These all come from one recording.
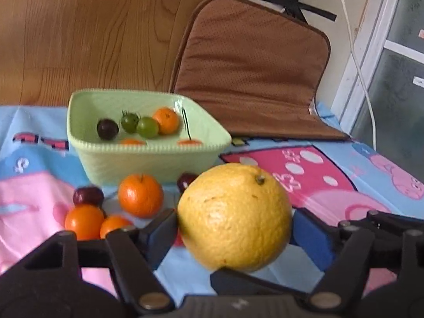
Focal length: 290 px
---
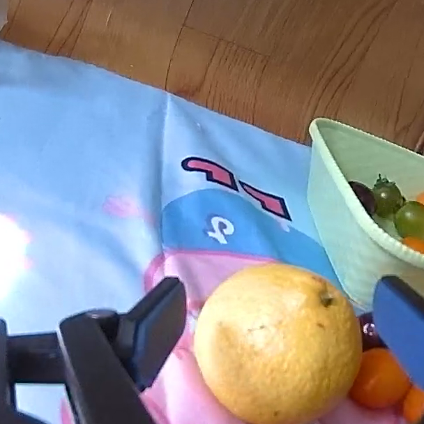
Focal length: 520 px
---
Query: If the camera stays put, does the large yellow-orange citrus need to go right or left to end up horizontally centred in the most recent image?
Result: left
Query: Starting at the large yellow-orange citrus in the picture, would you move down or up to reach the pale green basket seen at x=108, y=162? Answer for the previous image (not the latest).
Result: up
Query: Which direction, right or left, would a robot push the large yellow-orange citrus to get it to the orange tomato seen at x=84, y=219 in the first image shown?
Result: left
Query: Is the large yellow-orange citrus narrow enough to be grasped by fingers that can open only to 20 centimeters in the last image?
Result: yes
